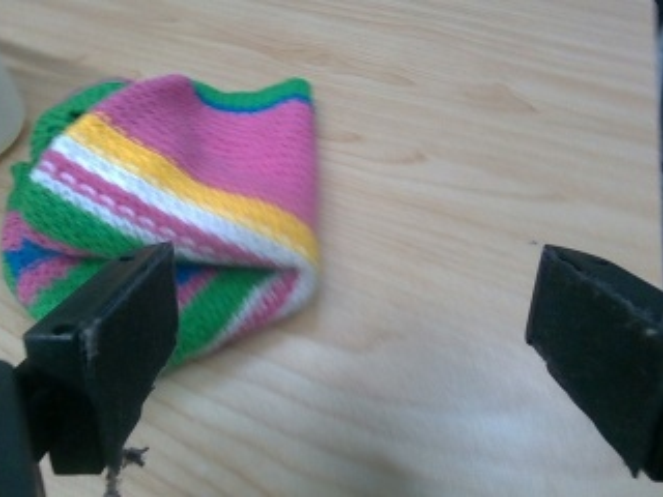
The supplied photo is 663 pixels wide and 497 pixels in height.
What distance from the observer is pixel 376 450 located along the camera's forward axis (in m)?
0.143

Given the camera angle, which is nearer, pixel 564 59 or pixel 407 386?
pixel 407 386

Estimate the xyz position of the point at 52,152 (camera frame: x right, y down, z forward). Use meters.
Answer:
(-0.083, -0.029, 0.129)

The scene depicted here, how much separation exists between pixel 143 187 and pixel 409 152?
136mm

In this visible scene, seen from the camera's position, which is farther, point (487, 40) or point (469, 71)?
point (487, 40)

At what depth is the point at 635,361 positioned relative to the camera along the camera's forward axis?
0.228 ft

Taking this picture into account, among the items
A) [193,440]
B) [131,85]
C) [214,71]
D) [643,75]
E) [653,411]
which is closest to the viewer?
[653,411]

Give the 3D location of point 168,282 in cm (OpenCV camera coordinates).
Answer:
(-3.4, 0.7, 9.2)

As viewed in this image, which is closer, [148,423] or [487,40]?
[148,423]

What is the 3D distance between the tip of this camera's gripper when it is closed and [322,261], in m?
0.072

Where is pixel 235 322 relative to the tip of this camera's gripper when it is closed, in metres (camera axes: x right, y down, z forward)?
(-0.035, 0.018, 0.037)

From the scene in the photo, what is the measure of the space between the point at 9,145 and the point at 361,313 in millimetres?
184

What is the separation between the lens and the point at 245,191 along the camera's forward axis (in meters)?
0.156

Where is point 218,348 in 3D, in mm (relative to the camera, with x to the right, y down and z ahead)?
(-40, 36, 159)

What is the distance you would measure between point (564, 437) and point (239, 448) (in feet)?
0.345

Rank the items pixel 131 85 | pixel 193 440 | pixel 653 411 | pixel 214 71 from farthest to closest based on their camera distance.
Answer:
pixel 214 71 → pixel 131 85 → pixel 193 440 → pixel 653 411

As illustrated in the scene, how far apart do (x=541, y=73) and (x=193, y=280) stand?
243 millimetres

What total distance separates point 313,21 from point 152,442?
26.9 centimetres

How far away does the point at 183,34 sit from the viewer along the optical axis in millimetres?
281

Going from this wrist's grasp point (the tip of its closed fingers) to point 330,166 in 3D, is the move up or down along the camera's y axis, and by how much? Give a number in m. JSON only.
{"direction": "up", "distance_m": 0.046}

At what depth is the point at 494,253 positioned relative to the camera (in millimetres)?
192

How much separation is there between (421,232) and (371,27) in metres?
0.171

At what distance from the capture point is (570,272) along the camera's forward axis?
0.084 meters

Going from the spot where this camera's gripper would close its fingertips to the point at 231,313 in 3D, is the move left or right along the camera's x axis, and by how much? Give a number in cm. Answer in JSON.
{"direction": "left", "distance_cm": 3.6}

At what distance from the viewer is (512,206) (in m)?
0.209

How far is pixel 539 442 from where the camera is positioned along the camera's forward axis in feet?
0.486

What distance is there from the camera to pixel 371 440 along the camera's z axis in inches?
5.69
